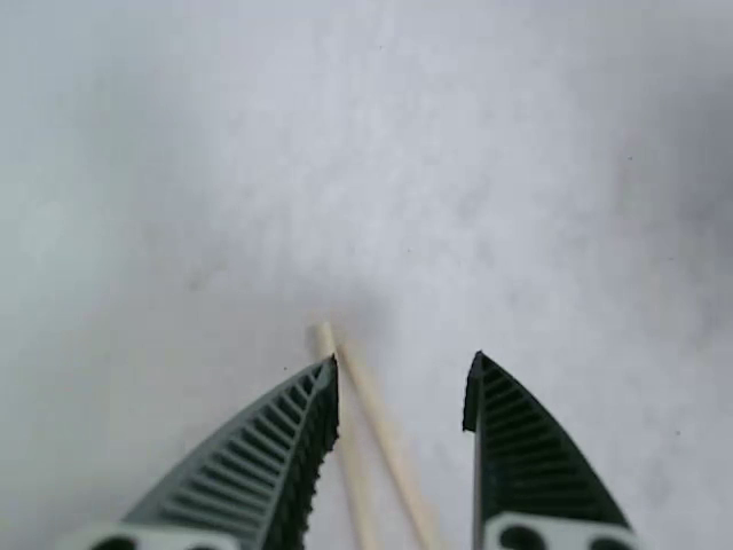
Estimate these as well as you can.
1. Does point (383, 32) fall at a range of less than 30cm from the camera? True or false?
true
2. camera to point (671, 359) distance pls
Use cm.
about 17.3cm
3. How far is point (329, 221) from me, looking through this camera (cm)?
about 18.5cm
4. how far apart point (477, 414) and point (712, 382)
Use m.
about 0.109m
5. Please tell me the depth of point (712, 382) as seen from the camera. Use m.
about 0.171m
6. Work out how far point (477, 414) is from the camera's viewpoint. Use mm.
about 112mm
